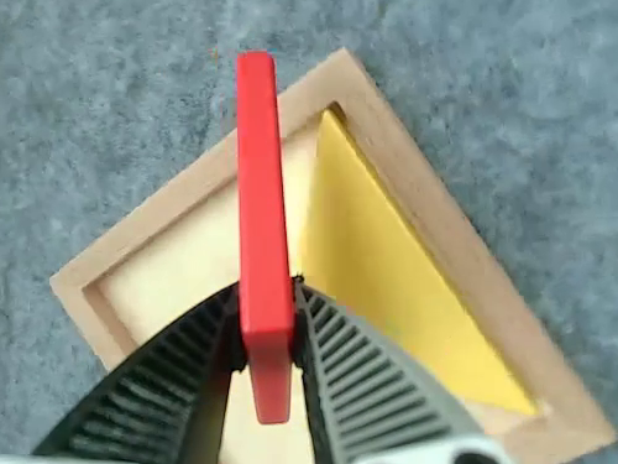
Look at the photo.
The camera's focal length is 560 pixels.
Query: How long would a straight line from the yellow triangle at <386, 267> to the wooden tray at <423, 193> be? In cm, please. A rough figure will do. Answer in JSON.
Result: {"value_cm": 2}
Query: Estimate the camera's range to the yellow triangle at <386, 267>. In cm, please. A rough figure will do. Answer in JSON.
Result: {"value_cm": 15}
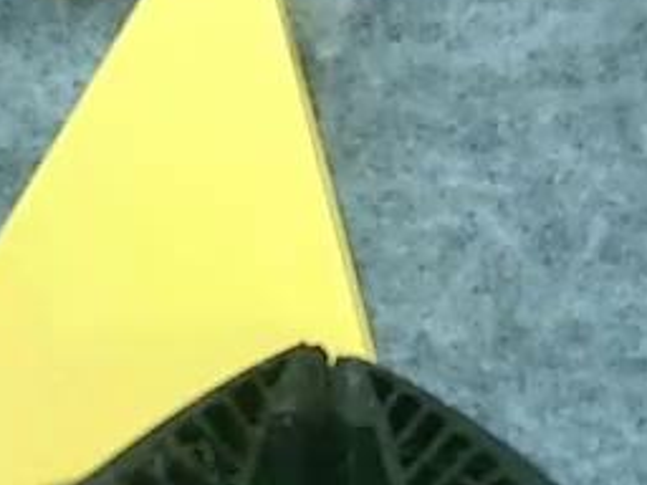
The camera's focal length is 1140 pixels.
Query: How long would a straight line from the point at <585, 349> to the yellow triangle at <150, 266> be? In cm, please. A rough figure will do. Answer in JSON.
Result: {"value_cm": 5}
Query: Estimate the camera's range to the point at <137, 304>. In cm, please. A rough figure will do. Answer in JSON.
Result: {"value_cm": 13}
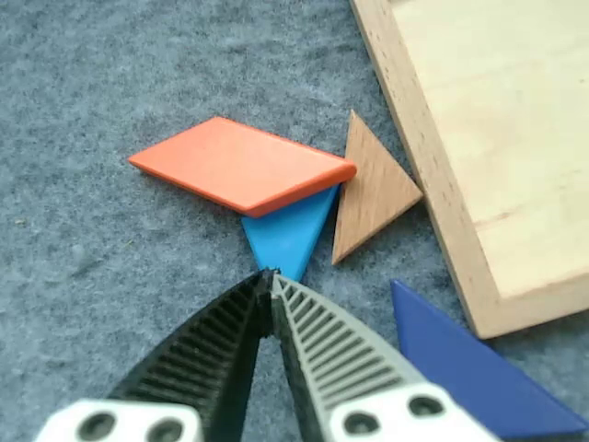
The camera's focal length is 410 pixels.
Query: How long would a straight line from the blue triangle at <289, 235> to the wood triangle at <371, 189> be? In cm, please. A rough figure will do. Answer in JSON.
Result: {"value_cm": 3}
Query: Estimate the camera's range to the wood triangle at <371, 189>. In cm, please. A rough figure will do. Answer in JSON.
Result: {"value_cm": 12}
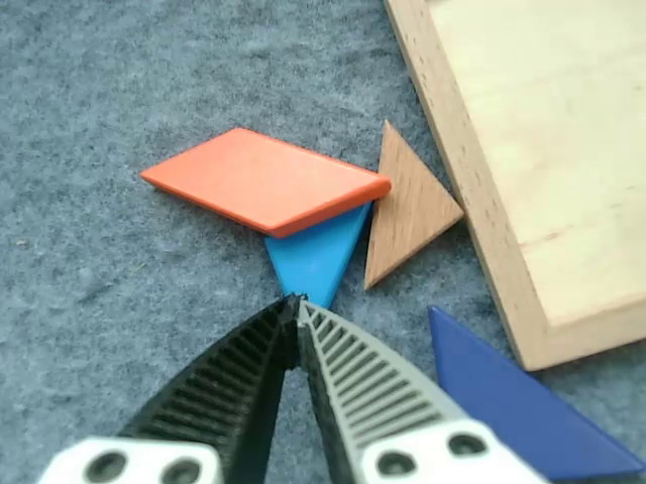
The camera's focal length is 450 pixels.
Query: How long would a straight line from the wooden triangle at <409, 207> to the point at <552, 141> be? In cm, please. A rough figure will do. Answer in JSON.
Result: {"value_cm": 4}
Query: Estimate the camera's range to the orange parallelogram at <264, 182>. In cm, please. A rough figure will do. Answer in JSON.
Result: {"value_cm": 12}
